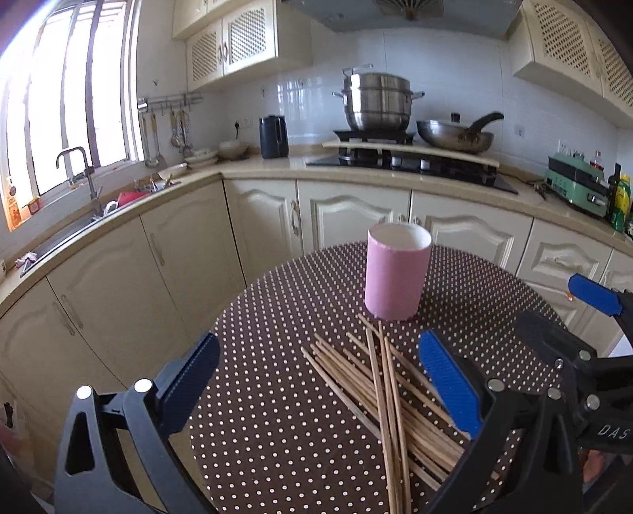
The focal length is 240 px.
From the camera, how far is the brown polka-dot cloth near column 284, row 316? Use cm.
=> Approximately 32.6 cm.
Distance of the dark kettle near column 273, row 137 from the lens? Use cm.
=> Approximately 103.7 cm.
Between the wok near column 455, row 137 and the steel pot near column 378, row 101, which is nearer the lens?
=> The wok.
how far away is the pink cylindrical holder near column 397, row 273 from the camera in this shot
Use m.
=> Approximately 0.265 m.
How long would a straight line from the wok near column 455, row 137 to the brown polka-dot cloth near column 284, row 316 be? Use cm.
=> Approximately 74.9 cm.
